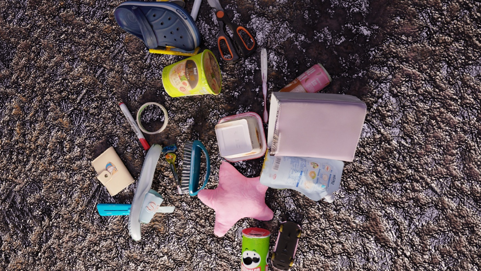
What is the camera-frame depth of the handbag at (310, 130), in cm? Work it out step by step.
Edges: (267, 127), (362, 126)
Physical span across the line of sight ≈ 21.5 cm
Span in the image = √((362 − 267)² + (127 − 126)²) = 95 px
Focal length ≈ 340 px
Distance from the camera = focal length × physical span / span in the image = 340 × 21.5 / 95 = 76.9 cm
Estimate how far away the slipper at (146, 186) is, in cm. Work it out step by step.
Edges: (154, 144), (132, 238)
Physical span across the line of sight ≈ 24.9 cm
Span in the image = √((154 − 132)² + (238 − 144)²) = 97 px
Distance from the camera = focal length × physical span / span in the image = 340 × 24.9 / 97 = 87.3 cm
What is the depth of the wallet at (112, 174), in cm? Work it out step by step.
Edges: (100, 154), (123, 189)
Physical span across the line of sight ≈ 11.4 cm
Span in the image = √((123 − 100)² + (189 − 154)²) = 42 px
Distance from the camera = focal length × physical span / span in the image = 340 × 11.4 / 42 = 92.3 cm
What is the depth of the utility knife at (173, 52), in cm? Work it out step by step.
Edges: (148, 51), (198, 51)
Physical span across the line of sight ≈ 13.1 cm
Span in the image = 198 − 148 = 50 px
Distance from the camera = focal length × physical span / span in the image = 340 × 13.1 / 50 = 89.1 cm
